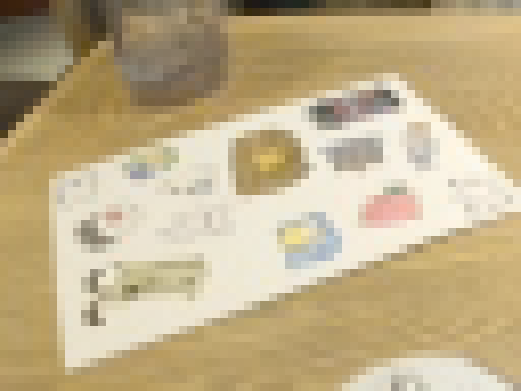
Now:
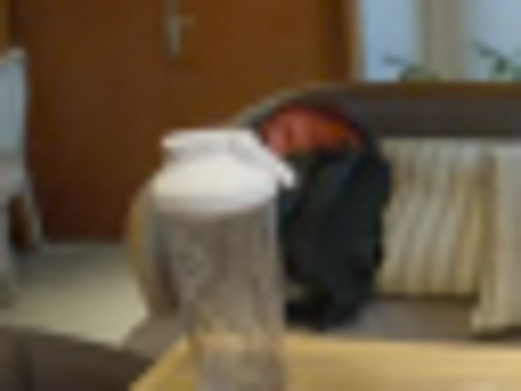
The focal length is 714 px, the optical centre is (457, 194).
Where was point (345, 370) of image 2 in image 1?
[296, 44]
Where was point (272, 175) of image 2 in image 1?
out of view
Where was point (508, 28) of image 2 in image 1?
out of view
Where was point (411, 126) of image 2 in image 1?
out of view
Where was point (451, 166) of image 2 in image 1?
out of view
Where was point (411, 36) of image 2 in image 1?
out of view
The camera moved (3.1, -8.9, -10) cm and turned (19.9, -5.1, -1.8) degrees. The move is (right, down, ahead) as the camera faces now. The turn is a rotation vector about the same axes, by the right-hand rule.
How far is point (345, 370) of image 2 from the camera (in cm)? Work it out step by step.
In image 1: (296, 44)
Lens distortion: too large to triangulate
Depth: about 60.7 cm
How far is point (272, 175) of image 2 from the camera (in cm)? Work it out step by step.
In image 1: out of view, so can't triangulate
Depth: about 51.1 cm
